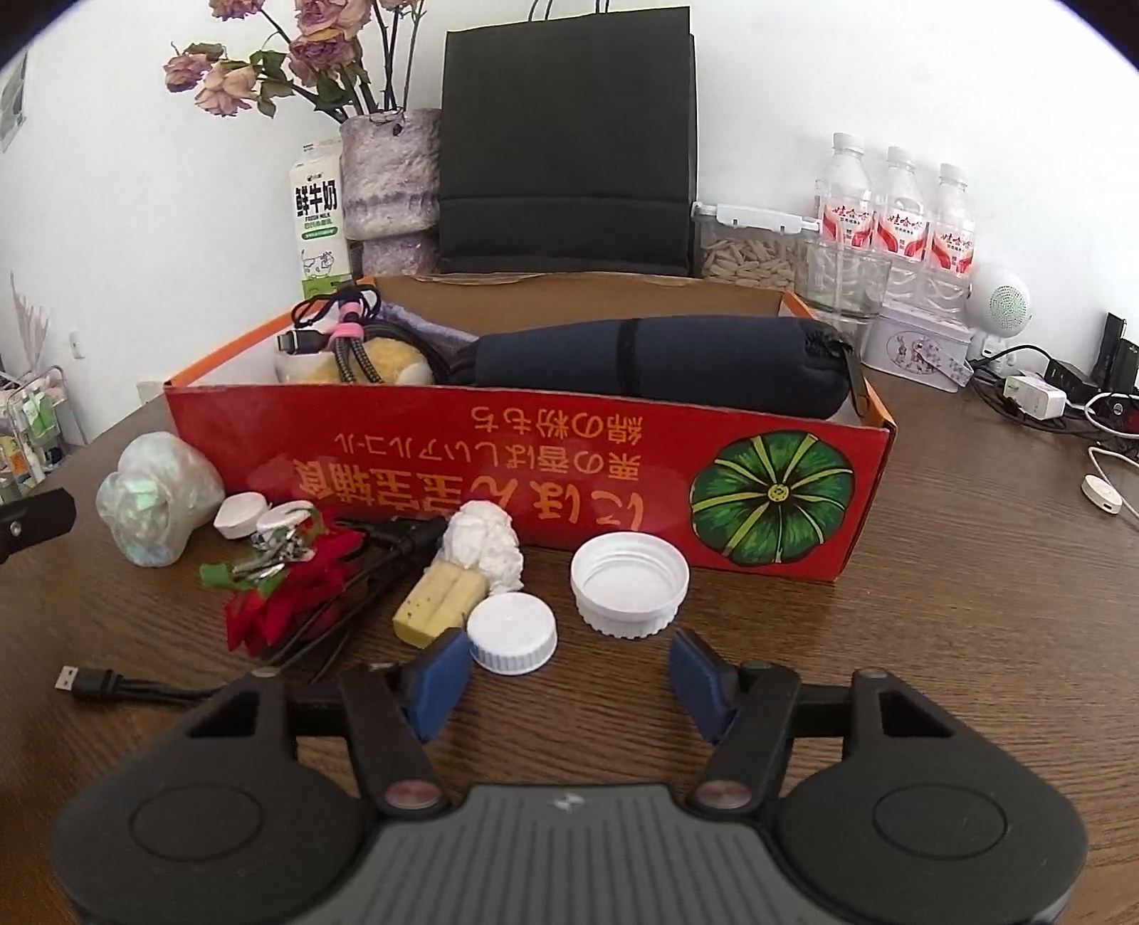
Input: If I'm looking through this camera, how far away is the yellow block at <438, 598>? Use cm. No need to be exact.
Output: Approximately 18 centimeters
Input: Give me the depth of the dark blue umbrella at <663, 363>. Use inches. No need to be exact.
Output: Approximately 6 inches
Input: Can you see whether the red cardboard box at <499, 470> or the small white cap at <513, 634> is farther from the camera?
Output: The red cardboard box
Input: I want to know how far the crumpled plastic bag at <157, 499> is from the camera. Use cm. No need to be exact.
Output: Approximately 18 centimeters
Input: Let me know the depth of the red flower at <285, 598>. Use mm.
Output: Approximately 148 millimeters
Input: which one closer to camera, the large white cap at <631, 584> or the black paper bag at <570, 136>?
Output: The large white cap
